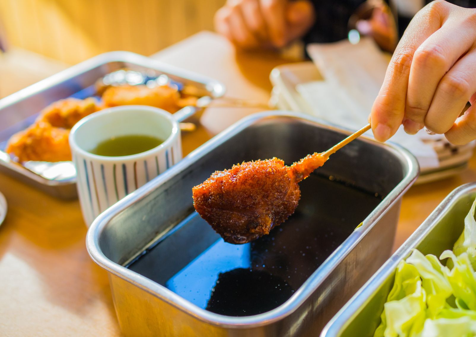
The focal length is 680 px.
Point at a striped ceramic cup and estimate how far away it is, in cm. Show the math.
Position in the image: (125, 168)
Endpoints: (78, 193), (168, 113)
Size in pixels = √((168 − 78)² + (193 − 113)²) = 120 px
True size ≈ 8.0 cm
Depth = focal length × true size ÷ size in pixels = 680 × 8.0 ÷ 120 = 45.3 cm
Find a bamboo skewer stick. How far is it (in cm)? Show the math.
Position in the image: (346, 141)
Endpoints: (324, 155), (369, 125)
Size in pixels = √((369 − 324)² + (155 − 125)²) = 54 px
True size ≈ 3.4 cm
Depth = focal length × true size ÷ size in pixels = 680 × 3.4 ÷ 54 = 42.8 cm
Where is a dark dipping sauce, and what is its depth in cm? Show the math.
Position in the image: (261, 257)
Endpoints: (167, 287), (380, 200)
Size in pixels = √((380 − 167)² + (287 − 200)²) = 230 px
True size ≈ 14.9 cm
Depth = focal length × true size ÷ size in pixels = 680 × 14.9 ÷ 230 = 44.1 cm
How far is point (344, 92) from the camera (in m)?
0.608
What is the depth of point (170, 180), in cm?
44.5
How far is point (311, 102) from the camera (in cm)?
59.1
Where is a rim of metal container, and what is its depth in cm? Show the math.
Position in the image: (302, 289)
Endpoints: (100, 265), (414, 179)
Size in pixels = √((414 − 100)² + (265 − 179)²) = 326 px
True size ≈ 18.1 cm
Depth = focal length × true size ÷ size in pixels = 680 × 18.1 ÷ 326 = 37.8 cm
